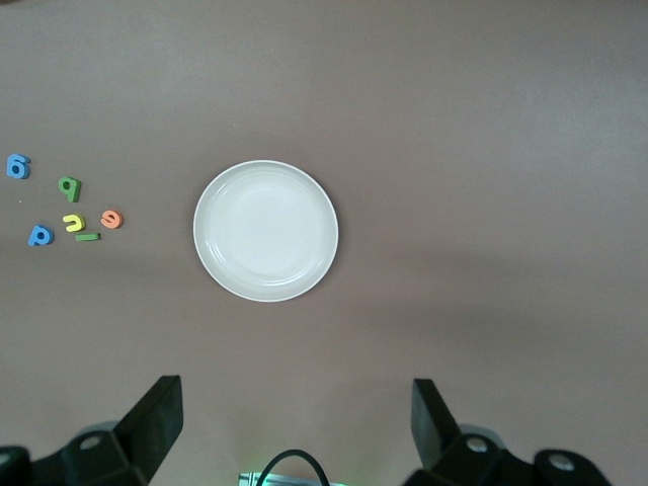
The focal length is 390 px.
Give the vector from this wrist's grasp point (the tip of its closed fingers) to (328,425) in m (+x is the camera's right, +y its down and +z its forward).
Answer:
(0.014, 0.237, 0.475)

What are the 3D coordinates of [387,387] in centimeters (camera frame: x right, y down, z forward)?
(9.6, 22.6, 62.0)

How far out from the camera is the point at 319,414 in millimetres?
634

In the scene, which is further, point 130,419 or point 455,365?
point 455,365

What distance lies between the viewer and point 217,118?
1.721 ft

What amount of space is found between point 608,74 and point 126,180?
26.12 inches

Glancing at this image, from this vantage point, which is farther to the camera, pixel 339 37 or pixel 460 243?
pixel 460 243

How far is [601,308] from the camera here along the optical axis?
1.921 ft

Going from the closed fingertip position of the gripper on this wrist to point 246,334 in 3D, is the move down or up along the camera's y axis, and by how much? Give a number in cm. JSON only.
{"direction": "down", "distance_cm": 7.8}

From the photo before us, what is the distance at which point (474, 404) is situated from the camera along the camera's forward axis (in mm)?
626

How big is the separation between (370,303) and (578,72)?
1.370ft

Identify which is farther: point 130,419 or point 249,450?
point 249,450

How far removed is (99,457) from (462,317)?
1.837 ft

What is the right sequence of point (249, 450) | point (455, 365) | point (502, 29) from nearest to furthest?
1. point (502, 29)
2. point (455, 365)
3. point (249, 450)

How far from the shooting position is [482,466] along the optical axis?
0.314 ft

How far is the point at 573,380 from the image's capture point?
614 millimetres

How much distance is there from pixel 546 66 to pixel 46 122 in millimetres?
671

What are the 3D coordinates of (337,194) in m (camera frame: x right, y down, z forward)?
(0.016, -0.069, 0.548)

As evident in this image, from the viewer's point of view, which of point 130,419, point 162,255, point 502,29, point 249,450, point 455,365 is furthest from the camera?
point 249,450

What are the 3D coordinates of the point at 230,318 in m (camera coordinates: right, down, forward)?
(-0.146, 0.112, 0.595)

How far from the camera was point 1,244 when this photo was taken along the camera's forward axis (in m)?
0.569

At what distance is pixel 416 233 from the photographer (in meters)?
0.561

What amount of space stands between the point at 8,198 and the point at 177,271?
25.6 centimetres

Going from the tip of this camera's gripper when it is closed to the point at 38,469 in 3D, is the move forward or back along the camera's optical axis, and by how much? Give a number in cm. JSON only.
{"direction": "back", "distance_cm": 6.2}

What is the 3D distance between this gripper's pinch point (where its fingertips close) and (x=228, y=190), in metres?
0.419

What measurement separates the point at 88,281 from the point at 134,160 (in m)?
0.200

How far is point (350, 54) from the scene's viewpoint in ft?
1.655
